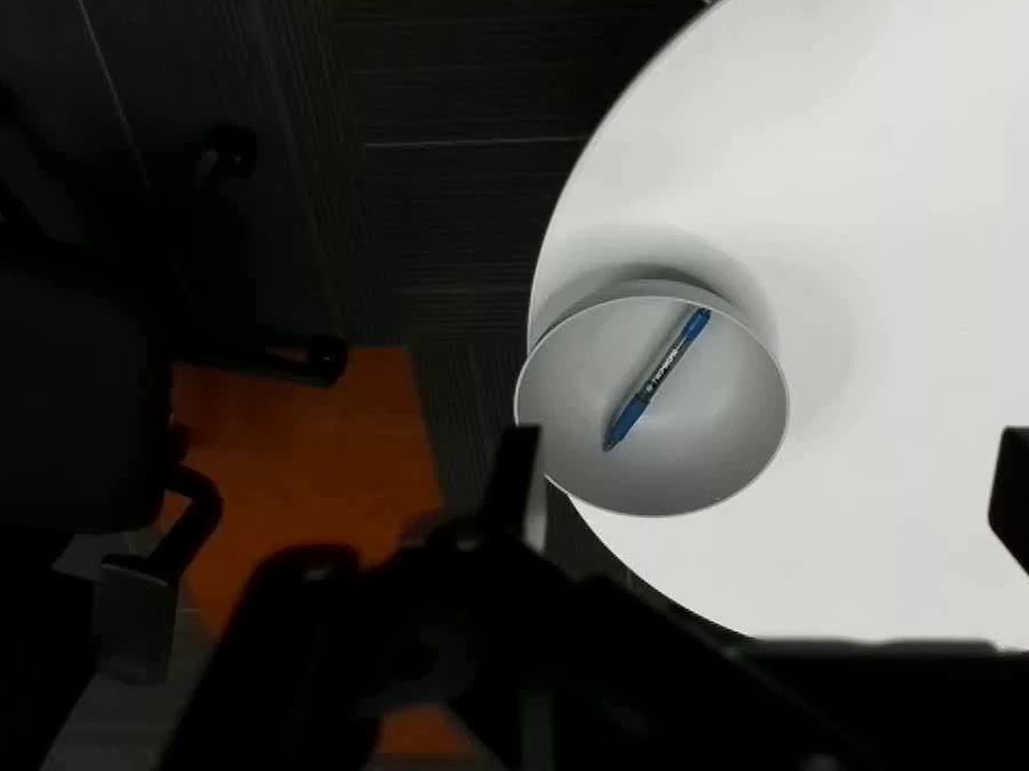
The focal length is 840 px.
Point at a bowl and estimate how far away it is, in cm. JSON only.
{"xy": [678, 497], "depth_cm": 56.7}
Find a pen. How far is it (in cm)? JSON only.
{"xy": [655, 380], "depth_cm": 56.2}
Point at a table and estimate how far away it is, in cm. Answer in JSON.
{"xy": [989, 237], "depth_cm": 51.5}
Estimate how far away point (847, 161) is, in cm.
49.3
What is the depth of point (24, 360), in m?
0.963
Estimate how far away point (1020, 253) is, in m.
0.521
